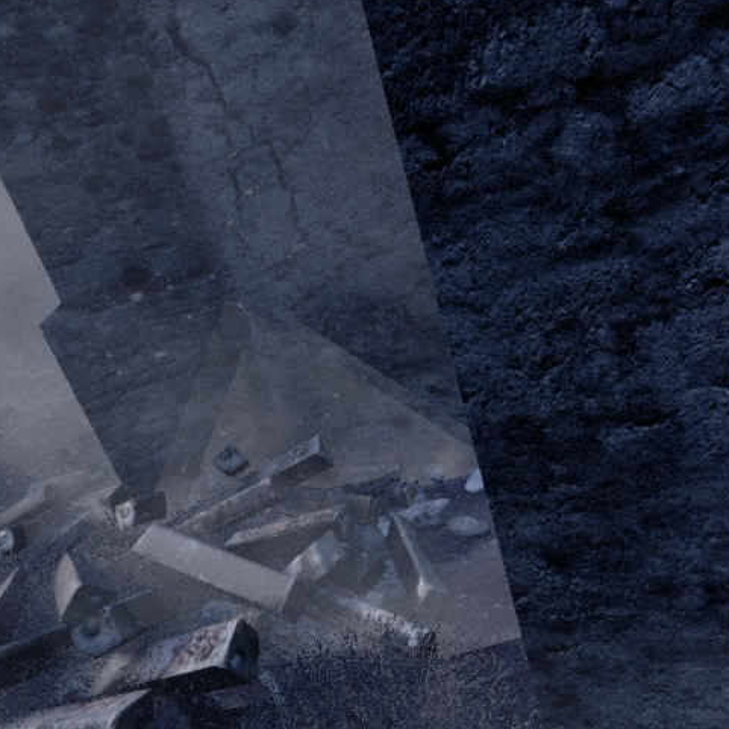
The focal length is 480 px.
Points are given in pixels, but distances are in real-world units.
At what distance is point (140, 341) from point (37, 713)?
2.54 m

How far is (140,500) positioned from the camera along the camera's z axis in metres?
4.45

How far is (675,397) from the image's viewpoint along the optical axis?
4.44 ft

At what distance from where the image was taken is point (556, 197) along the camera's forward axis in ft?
4.02

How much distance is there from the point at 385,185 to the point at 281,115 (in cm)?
99

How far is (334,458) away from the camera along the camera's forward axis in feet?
16.2

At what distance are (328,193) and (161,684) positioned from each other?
3.36 metres

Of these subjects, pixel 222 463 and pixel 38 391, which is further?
pixel 38 391

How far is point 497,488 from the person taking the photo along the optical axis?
64.3 inches

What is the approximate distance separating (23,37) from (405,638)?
4870 millimetres

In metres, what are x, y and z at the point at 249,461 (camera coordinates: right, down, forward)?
(-1.11, 0.94, 5.02)

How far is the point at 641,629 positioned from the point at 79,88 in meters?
4.92

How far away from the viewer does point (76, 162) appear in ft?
12.9

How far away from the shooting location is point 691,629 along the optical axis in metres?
1.65

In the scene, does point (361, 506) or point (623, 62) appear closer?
point (623, 62)

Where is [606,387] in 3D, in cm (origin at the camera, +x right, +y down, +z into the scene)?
(73, 6, 139)

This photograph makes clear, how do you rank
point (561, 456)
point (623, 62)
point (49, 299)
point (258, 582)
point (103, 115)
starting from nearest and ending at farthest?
point (623, 62) < point (561, 456) < point (258, 582) < point (103, 115) < point (49, 299)

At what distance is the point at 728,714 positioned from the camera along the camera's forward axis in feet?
5.76

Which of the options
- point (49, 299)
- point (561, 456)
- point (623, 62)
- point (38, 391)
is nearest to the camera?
point (623, 62)

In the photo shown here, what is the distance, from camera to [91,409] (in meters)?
4.39

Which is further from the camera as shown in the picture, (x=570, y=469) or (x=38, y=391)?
(x=38, y=391)

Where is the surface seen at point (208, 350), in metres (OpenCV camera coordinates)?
(-1.41, -0.15, 4.60)

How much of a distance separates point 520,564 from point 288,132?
137 inches
